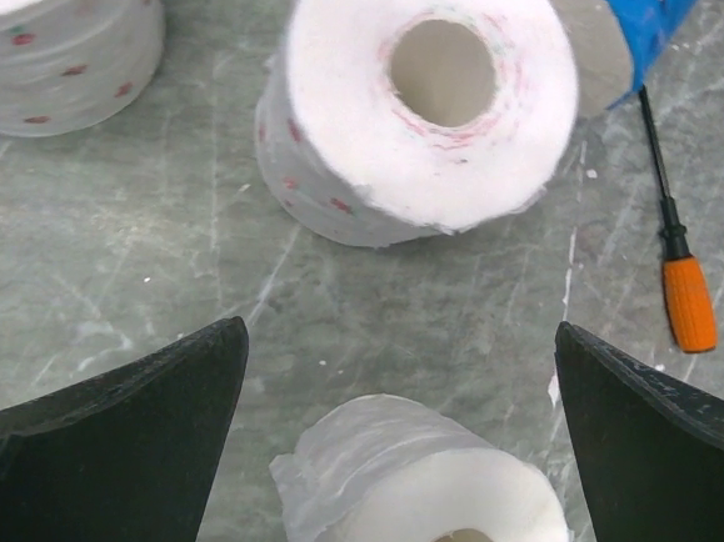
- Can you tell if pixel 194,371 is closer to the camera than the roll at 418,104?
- Yes
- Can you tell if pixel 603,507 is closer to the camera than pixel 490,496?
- Yes
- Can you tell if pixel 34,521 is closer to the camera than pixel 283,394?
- Yes
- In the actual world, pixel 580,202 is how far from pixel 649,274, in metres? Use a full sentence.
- Measured point to point, pixel 580,202 and pixel 649,274 are 0.074m apart.
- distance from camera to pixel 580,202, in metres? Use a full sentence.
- In this image, the depth of pixel 580,202 is roughly 0.335m.
